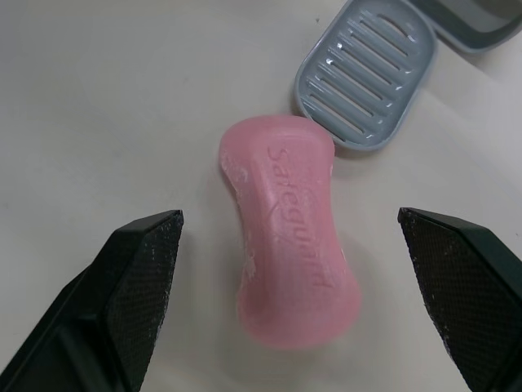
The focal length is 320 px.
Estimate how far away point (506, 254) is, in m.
0.07
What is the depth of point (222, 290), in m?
0.12
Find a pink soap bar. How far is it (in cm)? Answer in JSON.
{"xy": [299, 294], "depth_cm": 10.6}
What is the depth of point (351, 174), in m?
0.15
